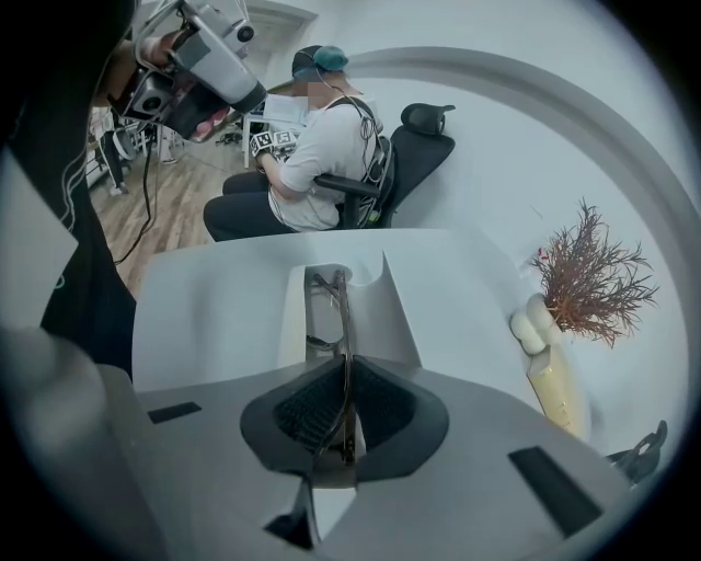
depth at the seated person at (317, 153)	43.3 centimeters
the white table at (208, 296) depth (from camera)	11.8 centimeters
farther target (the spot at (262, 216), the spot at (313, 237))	The spot at (262, 216)
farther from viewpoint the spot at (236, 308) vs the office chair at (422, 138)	The office chair at (422, 138)
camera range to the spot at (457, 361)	16.0 centimeters
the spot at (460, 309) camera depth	22.3 centimeters
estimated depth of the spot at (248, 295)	13.4 centimeters
